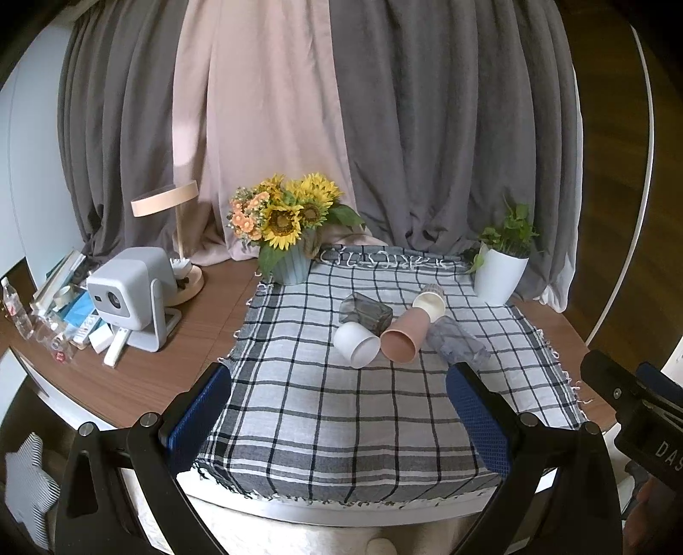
1. If the lamp is to end up where the white cup located at (355,344) is now, must it go left or right in the camera view?
right
2. If every pixel's x is replaced by image width minus x, does the lamp then sit to the left or right of the pink cup located at (404,336)?
right
3. Suppose a light puff of air blows the projector slightly toward the camera's right. Do the projector and the white cup located at (355,344) end up closer together or further apart?
closer together
4. If the camera rolled a full turn around its lens axis, which side of the image would the white plant pot located at (500,269) be on, right or left?
right
5. If the pink cup located at (404,336) were nudged slightly leftward in the image, would it get farther sideways from the projector?
no
